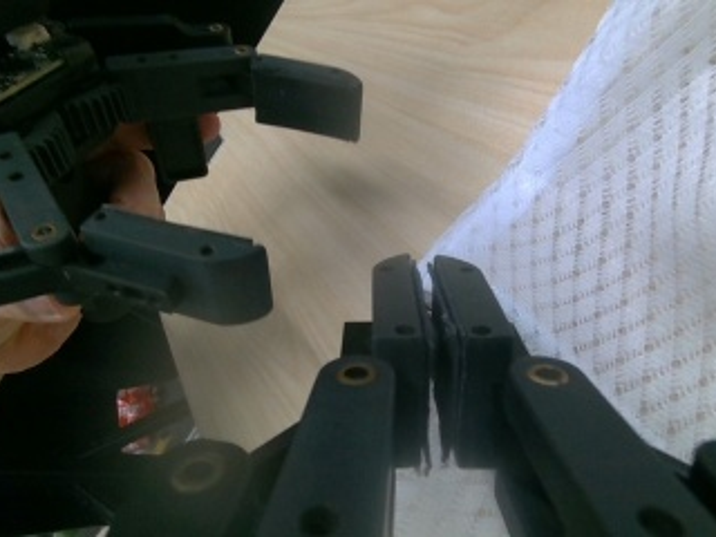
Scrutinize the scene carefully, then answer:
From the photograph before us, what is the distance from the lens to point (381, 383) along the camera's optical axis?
6.7cm

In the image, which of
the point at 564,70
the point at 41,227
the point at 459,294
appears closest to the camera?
the point at 459,294

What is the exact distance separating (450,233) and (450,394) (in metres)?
0.106

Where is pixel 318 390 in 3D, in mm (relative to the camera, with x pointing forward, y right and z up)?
(67, -5, -17)

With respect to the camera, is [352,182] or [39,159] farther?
[352,182]

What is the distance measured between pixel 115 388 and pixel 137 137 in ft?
4.949

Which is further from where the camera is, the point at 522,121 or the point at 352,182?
the point at 352,182

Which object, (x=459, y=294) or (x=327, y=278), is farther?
(x=327, y=278)

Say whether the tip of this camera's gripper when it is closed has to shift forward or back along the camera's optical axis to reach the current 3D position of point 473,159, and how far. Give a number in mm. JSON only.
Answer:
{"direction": "forward", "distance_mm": 71}

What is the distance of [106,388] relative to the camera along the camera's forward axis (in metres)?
1.473

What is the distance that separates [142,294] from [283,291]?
0.131 m

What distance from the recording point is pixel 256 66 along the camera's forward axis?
175 mm

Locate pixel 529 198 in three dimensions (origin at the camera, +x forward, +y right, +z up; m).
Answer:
(0.153, 0.055, 0.023)

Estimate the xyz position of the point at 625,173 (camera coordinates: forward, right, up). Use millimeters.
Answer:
(131, 74, 26)

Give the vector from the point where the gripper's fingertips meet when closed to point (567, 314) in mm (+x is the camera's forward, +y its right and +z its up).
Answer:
(26, 47, -7)

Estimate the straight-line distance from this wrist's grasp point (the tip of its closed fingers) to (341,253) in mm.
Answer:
113

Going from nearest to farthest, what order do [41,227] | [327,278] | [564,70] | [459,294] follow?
1. [459,294]
2. [41,227]
3. [564,70]
4. [327,278]

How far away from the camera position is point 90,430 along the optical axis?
142.3cm

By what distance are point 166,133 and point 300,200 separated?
89 mm

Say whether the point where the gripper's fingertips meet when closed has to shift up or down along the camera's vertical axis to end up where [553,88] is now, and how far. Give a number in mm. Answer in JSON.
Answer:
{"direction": "up", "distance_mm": 69}

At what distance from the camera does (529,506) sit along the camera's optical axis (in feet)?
0.207

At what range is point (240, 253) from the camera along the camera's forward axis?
11.3cm

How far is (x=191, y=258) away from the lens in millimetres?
109

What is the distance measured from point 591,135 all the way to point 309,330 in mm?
139

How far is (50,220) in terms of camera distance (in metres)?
0.114

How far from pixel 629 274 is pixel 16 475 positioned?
146.9 cm

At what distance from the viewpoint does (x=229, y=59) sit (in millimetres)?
172
